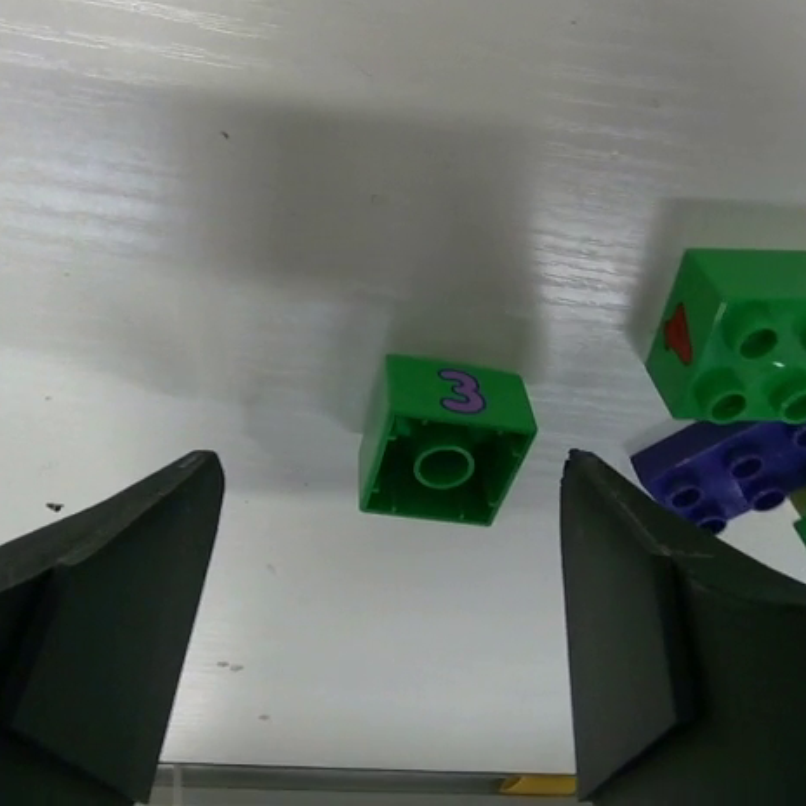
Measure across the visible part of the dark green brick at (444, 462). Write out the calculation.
Real size: about 3.6 cm
Edges: (435, 517), (461, 363)
Size in pixels = sqrt((461 - 435)^2 + (517 - 363)^2) = 156 px
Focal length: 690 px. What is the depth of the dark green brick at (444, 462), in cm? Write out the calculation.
Depth = focal length * real size / size in pixels = 690 * 3.6 / 156 = 15.9 cm
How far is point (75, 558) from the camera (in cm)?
8.8
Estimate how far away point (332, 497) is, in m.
0.18
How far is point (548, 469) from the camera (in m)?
0.18
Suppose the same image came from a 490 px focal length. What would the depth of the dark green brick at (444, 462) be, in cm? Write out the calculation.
Depth = focal length * real size / size in pixels = 490 * 3.6 / 156 = 11.3 cm
